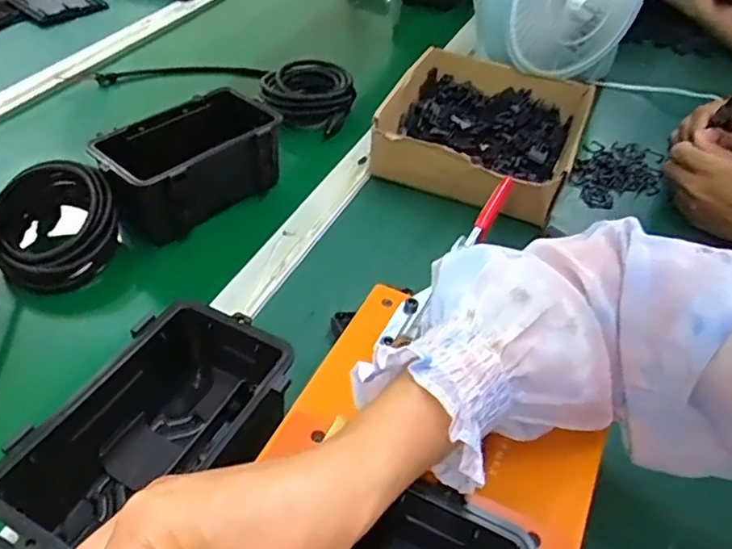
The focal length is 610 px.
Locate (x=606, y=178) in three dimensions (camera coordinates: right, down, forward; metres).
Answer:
(0.276, -0.110, 0.701)

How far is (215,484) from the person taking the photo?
0.761ft

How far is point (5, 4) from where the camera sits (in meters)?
0.911

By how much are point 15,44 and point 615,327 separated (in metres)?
0.919

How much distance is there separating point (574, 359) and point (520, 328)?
35 mm

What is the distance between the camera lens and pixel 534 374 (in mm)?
302

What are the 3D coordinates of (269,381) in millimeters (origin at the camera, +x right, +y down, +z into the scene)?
(-61, 68, 386)

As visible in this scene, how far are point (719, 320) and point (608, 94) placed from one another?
2.143 ft

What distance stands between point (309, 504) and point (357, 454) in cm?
2.9

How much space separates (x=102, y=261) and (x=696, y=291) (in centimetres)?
52.6

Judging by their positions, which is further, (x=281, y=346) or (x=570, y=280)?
(x=281, y=346)

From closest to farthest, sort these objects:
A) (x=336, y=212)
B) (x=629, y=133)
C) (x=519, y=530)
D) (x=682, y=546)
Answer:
(x=519, y=530), (x=682, y=546), (x=336, y=212), (x=629, y=133)

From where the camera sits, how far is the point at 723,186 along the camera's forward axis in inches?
23.90

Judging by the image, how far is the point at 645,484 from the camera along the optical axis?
1.343 feet

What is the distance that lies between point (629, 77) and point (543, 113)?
0.185 metres

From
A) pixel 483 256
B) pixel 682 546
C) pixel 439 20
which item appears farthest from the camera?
pixel 439 20

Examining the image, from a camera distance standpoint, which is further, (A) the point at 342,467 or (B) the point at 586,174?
(B) the point at 586,174

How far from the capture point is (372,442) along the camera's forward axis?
0.845 ft

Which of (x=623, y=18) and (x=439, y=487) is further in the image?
(x=623, y=18)

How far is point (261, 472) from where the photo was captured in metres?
0.240

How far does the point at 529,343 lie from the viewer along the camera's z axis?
0.299m

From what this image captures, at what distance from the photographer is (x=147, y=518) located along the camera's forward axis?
0.724 feet

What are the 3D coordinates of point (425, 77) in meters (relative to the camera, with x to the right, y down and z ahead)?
(0.074, -0.244, 0.756)
